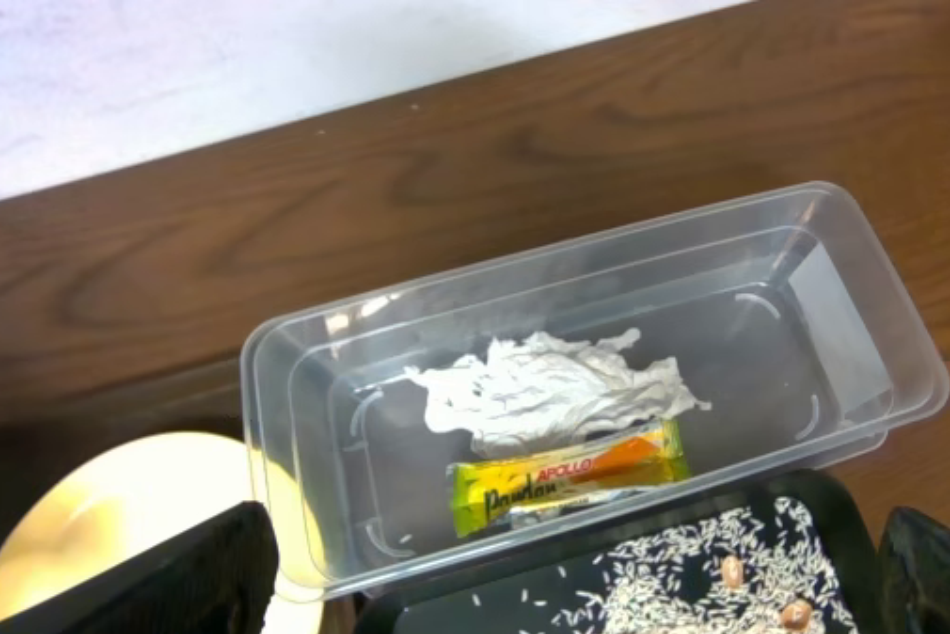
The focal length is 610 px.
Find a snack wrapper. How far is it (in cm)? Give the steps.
Location: (570, 476)
Edges: (452, 501), (680, 444)
Apparent size = √((680 - 452)² + (501 - 444)²) = 235 px
Actual size ≈ 13.4 cm
Depth = focal length · actual size / apparent size = 610 · 13.4 / 235 = 34.8 cm
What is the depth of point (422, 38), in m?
0.445
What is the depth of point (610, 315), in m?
0.389
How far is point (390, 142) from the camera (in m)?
0.464
